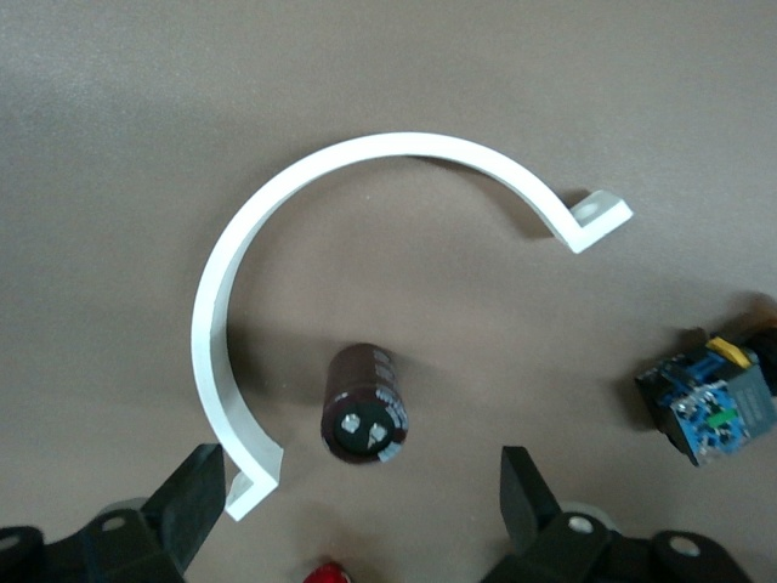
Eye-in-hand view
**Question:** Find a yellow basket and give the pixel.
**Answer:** I can't spot any yellow basket.

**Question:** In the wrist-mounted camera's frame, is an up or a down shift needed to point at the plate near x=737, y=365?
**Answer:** I don't see any plate in this image.

